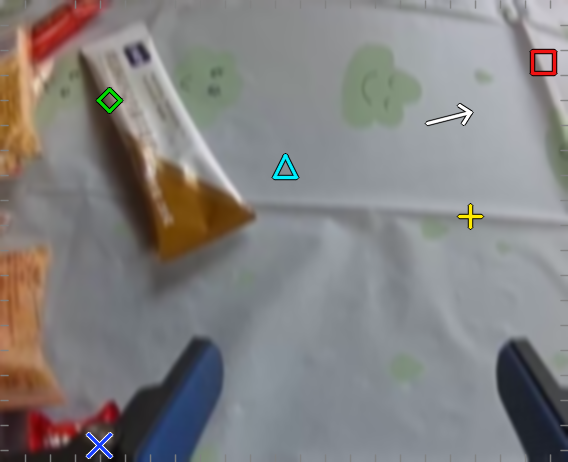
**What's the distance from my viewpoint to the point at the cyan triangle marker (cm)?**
20.8 centimeters

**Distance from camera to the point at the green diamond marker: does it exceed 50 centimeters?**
no

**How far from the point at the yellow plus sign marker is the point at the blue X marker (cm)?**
17.9 centimeters

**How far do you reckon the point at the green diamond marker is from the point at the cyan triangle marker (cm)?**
10.6 centimeters

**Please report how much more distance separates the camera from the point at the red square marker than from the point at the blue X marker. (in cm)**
17.2 centimeters

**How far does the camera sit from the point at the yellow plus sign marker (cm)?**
19.4 centimeters

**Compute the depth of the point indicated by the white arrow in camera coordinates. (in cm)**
22.5 centimeters

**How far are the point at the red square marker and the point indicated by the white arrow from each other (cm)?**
8.7 centimeters

